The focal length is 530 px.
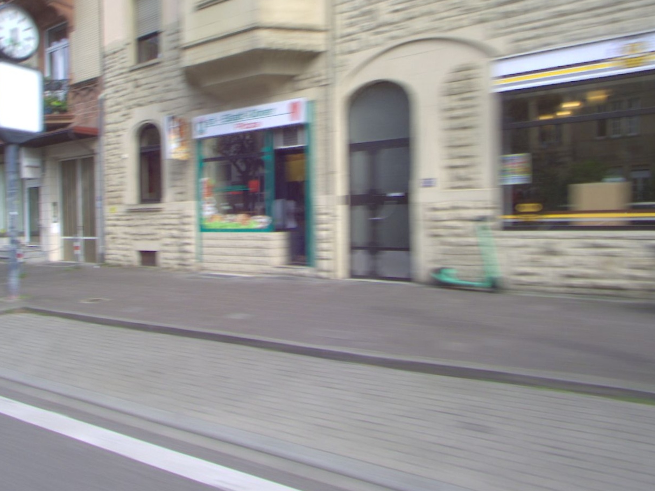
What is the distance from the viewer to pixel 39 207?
16.6m

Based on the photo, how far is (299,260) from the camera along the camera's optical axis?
12280 mm

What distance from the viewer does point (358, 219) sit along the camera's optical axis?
1055cm

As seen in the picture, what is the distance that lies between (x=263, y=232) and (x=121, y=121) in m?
5.62

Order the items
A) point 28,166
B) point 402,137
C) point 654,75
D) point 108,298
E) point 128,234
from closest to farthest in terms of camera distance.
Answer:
point 654,75 < point 108,298 < point 402,137 < point 128,234 < point 28,166

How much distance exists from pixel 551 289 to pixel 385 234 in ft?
9.46

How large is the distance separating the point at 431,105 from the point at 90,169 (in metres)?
10.2

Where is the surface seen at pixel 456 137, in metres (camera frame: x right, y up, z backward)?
(2.13, 1.74, -9.15)

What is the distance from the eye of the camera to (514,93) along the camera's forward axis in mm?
8683

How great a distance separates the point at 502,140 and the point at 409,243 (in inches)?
90.9

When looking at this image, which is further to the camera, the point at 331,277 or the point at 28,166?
the point at 28,166

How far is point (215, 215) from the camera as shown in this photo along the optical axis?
1185 centimetres

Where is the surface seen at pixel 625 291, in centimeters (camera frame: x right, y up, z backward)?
(414, -61, -812)

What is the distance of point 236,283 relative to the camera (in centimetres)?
1027

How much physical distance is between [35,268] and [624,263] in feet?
43.3

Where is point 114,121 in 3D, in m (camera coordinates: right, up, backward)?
(-5.79, 3.26, -13.68)

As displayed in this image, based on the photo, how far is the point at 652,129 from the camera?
12.6 m

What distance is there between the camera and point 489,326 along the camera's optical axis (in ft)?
21.9

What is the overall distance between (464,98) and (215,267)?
626cm

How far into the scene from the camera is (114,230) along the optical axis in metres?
13.8

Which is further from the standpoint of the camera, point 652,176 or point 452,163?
point 652,176

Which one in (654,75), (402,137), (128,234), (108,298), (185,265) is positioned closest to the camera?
(654,75)

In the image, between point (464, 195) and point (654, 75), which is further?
point (464, 195)
